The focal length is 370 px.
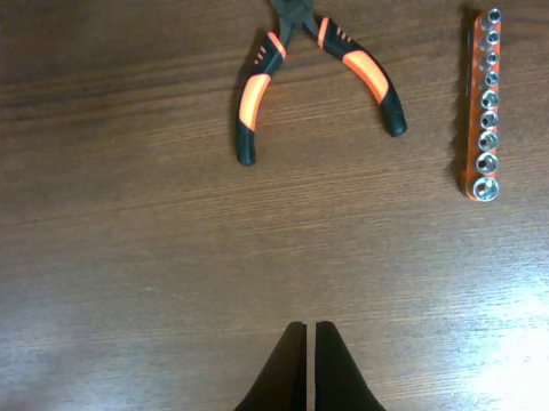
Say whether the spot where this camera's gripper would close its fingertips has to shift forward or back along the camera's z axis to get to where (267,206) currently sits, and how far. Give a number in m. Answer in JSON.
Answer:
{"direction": "forward", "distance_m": 0.179}

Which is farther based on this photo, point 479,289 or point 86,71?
point 86,71

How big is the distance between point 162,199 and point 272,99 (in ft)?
0.36

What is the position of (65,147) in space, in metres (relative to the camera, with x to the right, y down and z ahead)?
(-0.160, -0.045, 0.299)

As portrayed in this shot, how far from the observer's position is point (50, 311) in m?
0.31

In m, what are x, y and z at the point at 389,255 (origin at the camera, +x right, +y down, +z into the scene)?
(0.083, 0.036, 0.261)

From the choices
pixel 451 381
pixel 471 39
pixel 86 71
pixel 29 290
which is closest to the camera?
pixel 471 39

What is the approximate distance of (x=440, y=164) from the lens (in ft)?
0.82

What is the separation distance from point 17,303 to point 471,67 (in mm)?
388

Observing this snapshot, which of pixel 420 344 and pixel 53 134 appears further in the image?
pixel 53 134

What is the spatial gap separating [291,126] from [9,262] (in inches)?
9.95

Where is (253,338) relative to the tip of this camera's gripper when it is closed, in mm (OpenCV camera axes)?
(-23, 67, 190)

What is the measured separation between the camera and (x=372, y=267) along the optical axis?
0.26m

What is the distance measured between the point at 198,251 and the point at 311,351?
11.3 centimetres

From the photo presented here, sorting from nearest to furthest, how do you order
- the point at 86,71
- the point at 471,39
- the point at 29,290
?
1. the point at 471,39
2. the point at 86,71
3. the point at 29,290

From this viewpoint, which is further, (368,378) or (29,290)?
(29,290)

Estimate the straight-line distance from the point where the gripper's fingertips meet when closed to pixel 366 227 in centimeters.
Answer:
17.8

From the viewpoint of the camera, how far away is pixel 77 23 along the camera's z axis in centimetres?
28.9

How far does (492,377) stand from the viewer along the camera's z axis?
0.26 m

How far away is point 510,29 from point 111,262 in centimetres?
33.4

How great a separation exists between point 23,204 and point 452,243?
33.0 cm

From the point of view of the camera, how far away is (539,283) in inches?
9.59

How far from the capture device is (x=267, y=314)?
11.07 inches

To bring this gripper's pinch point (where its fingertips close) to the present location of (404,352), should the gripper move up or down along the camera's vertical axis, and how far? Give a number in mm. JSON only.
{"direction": "down", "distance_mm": 73}

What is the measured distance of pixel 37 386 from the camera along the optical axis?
0.32 metres

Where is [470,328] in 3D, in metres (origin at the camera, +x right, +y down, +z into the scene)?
(0.141, 0.088, 0.255)

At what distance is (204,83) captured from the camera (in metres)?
0.28
